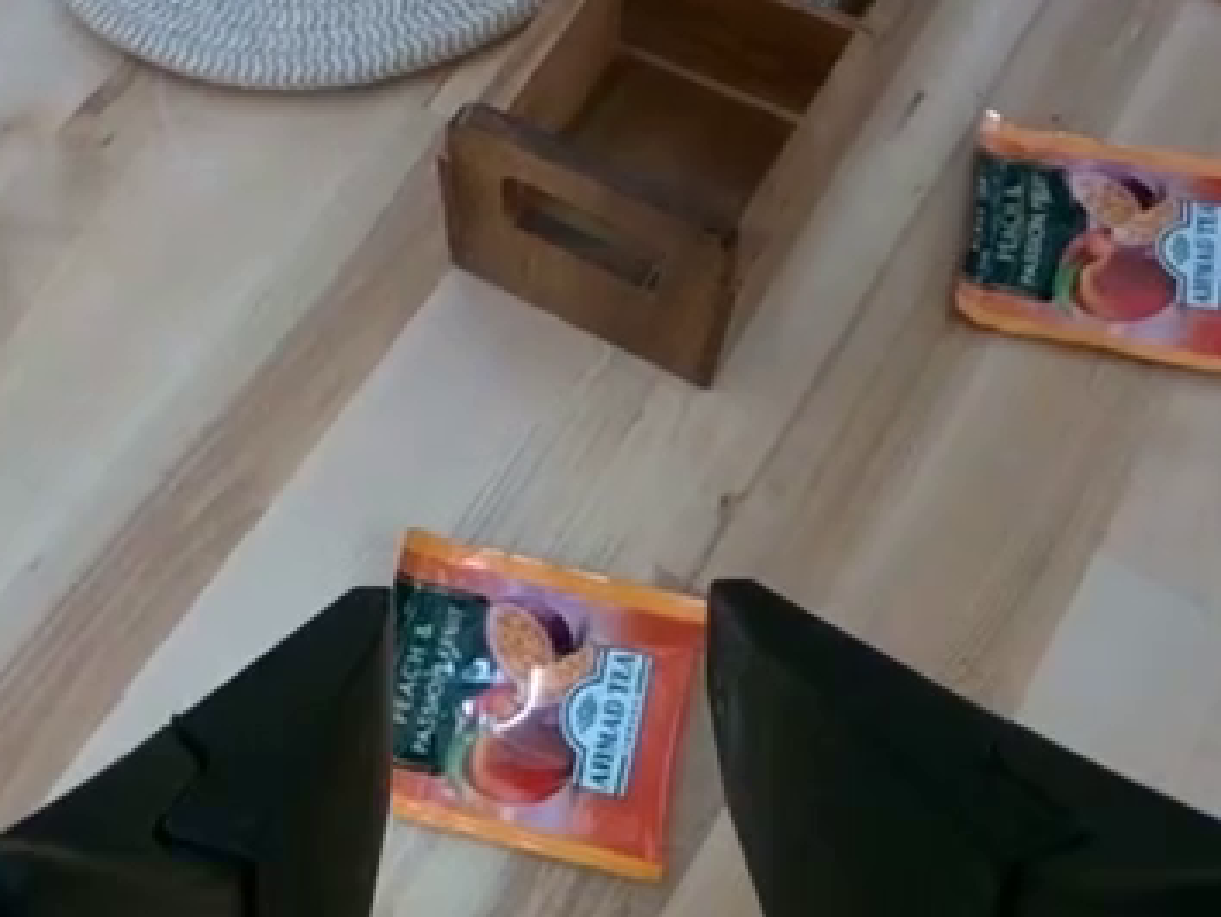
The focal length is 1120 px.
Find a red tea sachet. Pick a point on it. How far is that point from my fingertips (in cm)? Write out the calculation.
Where the fingertips would meet: pixel (558, 640), depth: about 11.0 cm
Red tea sachet: pixel (543, 701), depth: about 25.4 cm
Forward = object depth - fingertip depth = 25.4 - 11.0 = 14.4 cm
Right of the fingertips: about 1.0 cm
Down from the fingertips: about 3.9 cm
Total distance = sqrt(forward^2 + right^2 + down^2) = sqrt(14.4^2 + 1.0^2 + 3.9^2) = 15.0 cm
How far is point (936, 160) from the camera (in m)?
0.307
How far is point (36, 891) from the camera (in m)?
0.036
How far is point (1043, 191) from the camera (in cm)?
29.5
